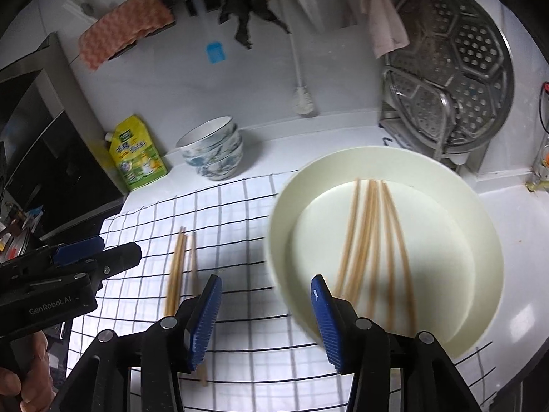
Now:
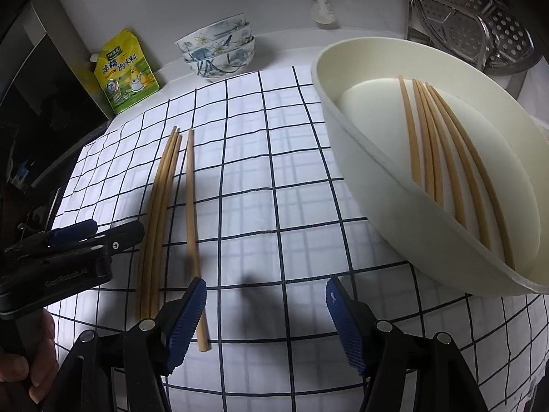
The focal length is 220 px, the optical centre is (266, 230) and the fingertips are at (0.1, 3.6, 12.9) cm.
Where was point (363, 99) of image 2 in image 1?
[317, 215]
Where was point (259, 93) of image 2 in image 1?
[244, 202]
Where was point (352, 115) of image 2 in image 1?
[302, 240]
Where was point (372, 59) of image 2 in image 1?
[330, 173]
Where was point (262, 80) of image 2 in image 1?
[247, 188]
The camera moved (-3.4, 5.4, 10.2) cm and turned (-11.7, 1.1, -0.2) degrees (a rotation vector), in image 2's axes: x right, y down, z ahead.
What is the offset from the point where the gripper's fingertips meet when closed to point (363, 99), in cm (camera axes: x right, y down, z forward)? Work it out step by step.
Match in image 1: (317, 215)
Lens distortion: too large to triangulate
Depth by eye ≈ 17.7 cm
Right of the camera ≈ 9.8 cm
Down from the camera ≈ -13.3 cm
From the fingertips = (right, down, depth) − fingertips = (9.8, -13.3, 17.7) − (0.1, 3.6, 12.9) = (9.7, -16.9, 4.8) cm
Between the fingers? no
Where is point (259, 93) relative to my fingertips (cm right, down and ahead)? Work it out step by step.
Match in image 1: (244, 202)
Lens distortion: too large to triangulate
Depth by eye ≈ 24.0 cm
Right of the camera ≈ -0.9 cm
Down from the camera ≈ -17.3 cm
From the fingertips = (right, down, depth) − fingertips = (-0.9, -17.3, 24.0) − (0.1, 3.6, 12.9) = (-1.0, -20.9, 11.1) cm
Between the fingers? no
